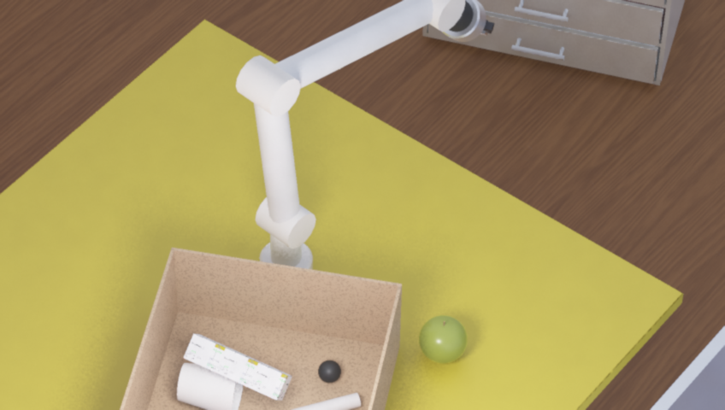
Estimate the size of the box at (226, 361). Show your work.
Real size ≈ 18.2 cm
Endpoints: (189, 345), (286, 389)
Apparent size = √((286 - 189)² + (389 - 345)²) = 107 px
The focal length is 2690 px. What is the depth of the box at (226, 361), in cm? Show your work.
Depth = focal length · real size / apparent size = 2690 · 18.2 / 107 = 457.6 cm
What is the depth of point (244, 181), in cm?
492.0
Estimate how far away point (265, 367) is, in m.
4.453
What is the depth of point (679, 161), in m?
5.995
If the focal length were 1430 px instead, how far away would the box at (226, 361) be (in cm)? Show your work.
Depth = focal length · real size / apparent size = 1430 · 18.2 / 107 = 243.2 cm
